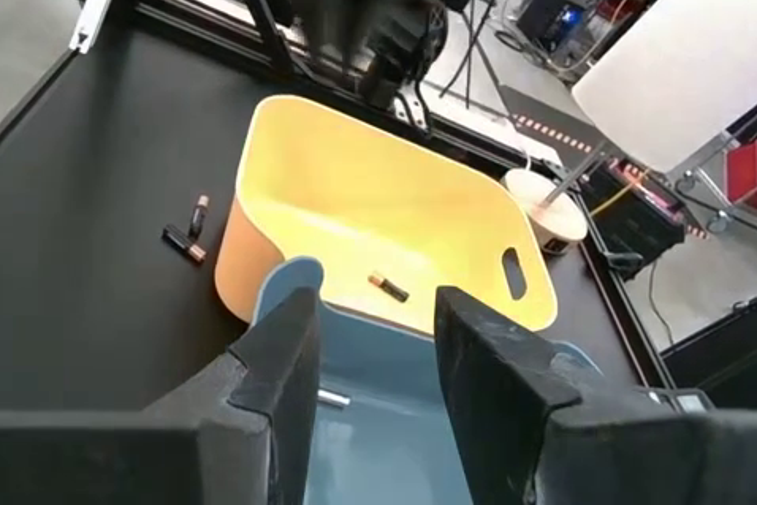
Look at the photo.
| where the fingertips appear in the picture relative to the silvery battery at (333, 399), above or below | Above. |
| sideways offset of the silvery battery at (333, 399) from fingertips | 0.3 cm to the left. |
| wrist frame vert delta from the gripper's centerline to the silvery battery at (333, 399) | 21.2 cm down. |
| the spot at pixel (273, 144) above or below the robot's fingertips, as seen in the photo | Above. |
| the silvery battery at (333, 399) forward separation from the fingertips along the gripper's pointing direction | 23.1 cm. |
